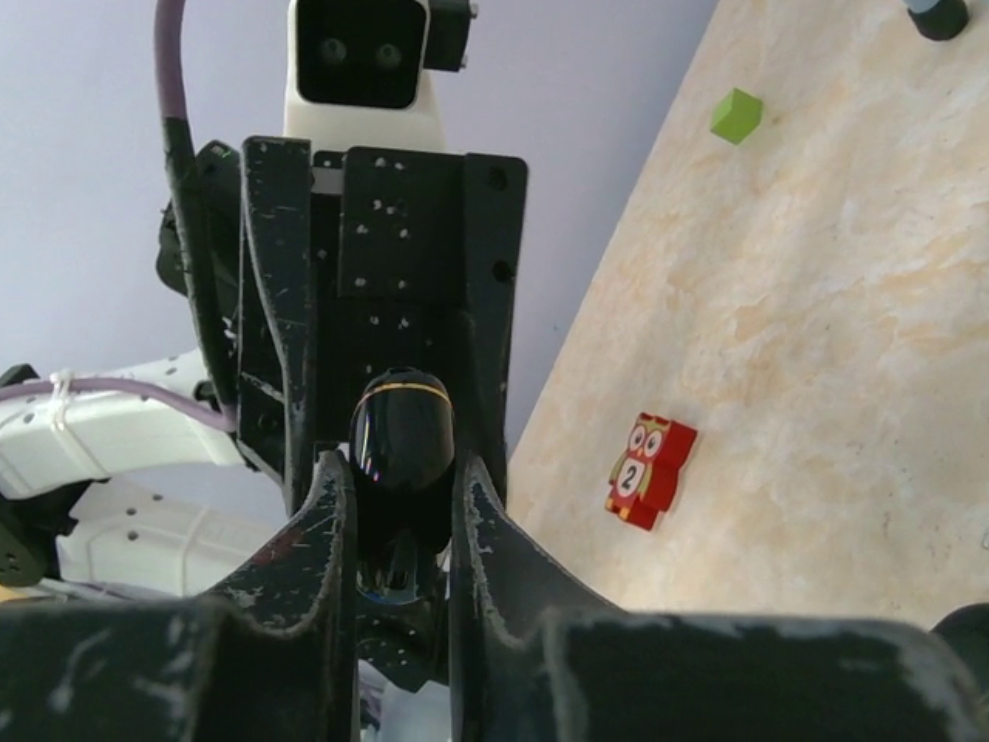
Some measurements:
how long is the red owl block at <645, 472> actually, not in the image 0.068 meters
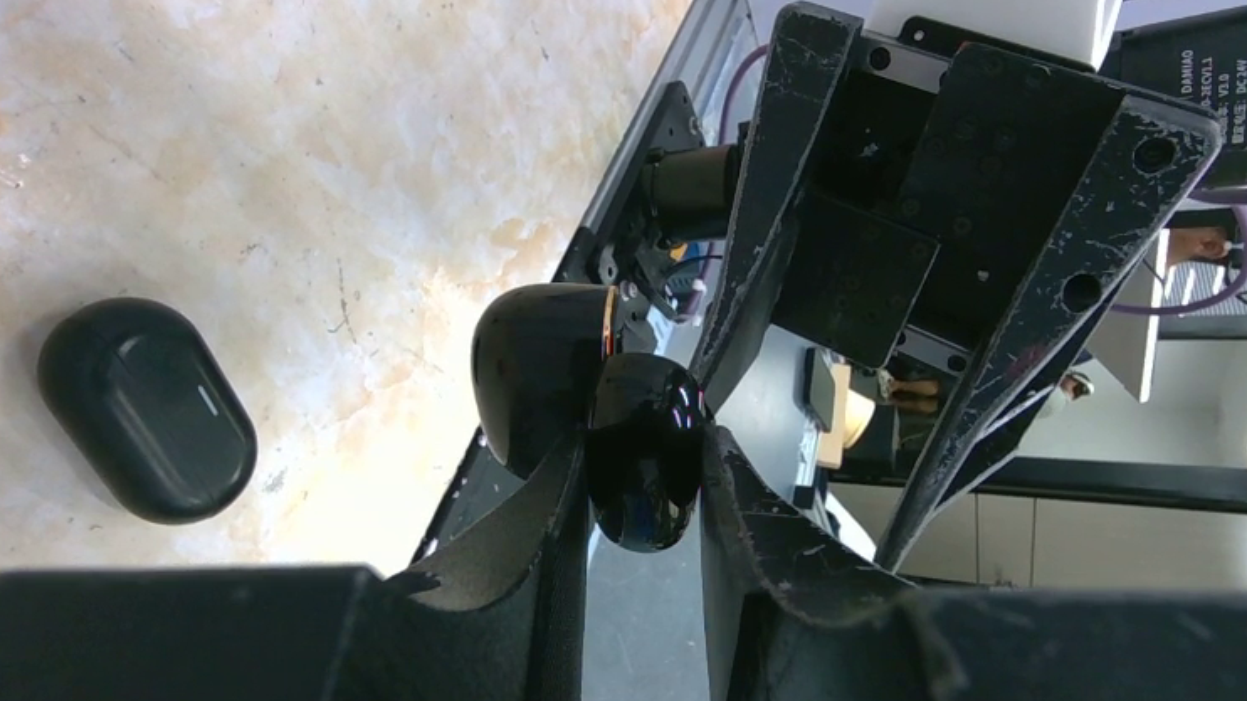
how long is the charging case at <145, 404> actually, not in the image 0.064 meters
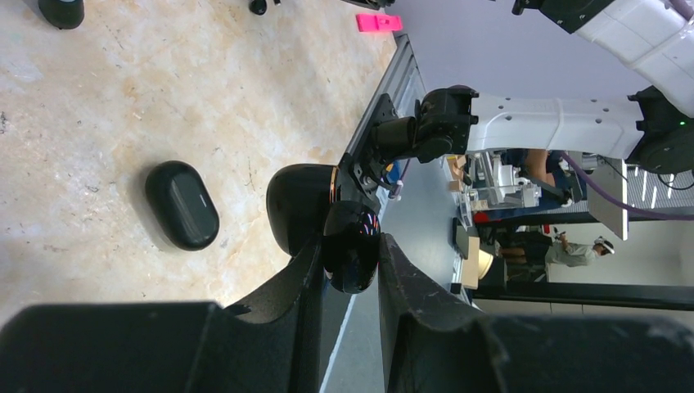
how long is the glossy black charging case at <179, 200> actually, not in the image 0.064 meters
